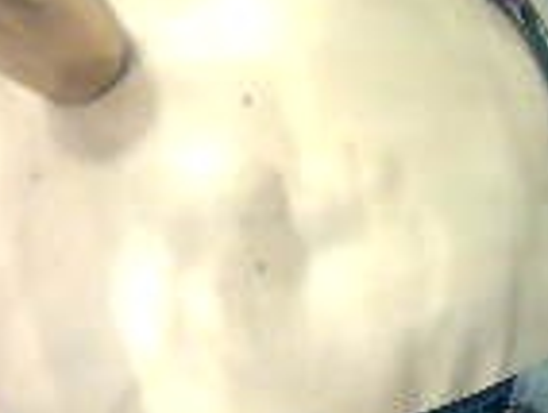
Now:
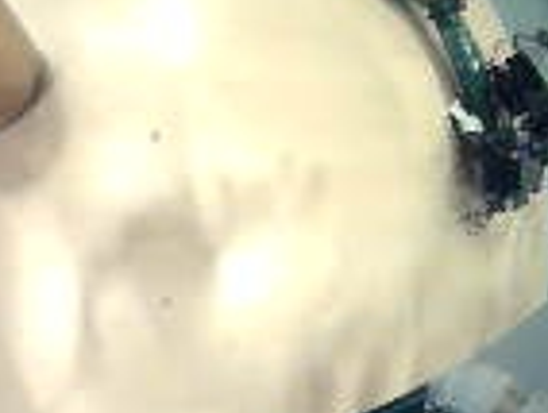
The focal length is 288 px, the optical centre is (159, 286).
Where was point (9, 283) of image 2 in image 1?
[102, 252]
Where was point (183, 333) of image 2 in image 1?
[276, 305]
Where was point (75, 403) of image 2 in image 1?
[161, 374]
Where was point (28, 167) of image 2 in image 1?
[122, 137]
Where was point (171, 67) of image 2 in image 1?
[256, 37]
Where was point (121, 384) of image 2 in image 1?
[210, 356]
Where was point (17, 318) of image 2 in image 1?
[108, 286]
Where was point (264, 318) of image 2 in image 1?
[360, 292]
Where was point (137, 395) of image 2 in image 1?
[224, 369]
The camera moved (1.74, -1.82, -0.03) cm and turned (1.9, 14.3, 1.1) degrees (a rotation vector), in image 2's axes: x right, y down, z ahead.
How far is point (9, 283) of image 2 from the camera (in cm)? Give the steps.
Same point in image 1: (102, 252)
Lens distortion: too large to triangulate
Depth by eye ≈ 23.2 cm
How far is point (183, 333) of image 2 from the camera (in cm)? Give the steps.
Same point in image 1: (276, 305)
Lens distortion: too large to triangulate
Depth by eye ≈ 24.2 cm
